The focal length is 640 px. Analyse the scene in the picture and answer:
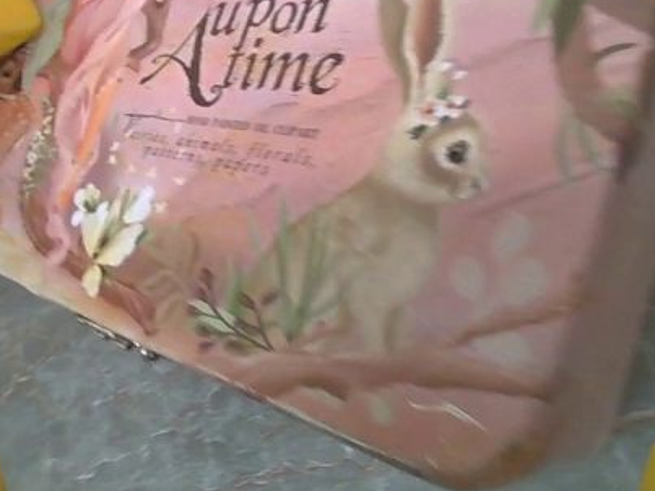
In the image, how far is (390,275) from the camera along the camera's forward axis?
12.4 centimetres

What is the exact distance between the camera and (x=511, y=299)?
11.0 centimetres

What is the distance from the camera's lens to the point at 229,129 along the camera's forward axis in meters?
0.16

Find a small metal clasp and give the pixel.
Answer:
(117,337)

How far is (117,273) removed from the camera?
0.551 ft

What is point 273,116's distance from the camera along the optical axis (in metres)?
0.15

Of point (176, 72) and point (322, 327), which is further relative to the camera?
point (176, 72)

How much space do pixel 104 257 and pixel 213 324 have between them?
4.6cm

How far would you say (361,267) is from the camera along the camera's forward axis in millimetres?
128

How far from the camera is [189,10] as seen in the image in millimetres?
181

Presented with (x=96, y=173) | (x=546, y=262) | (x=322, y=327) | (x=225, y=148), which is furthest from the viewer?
(x=96, y=173)

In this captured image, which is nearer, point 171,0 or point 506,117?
point 506,117

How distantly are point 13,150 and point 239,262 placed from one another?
0.12 meters

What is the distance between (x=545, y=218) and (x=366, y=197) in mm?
37

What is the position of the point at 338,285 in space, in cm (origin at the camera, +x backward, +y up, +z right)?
(-12.9, -0.8, 0.2)

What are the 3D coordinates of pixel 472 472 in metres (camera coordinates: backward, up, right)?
(-0.106, -0.038, 0.024)

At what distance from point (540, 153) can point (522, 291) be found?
0.082 ft

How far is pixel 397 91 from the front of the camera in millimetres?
133
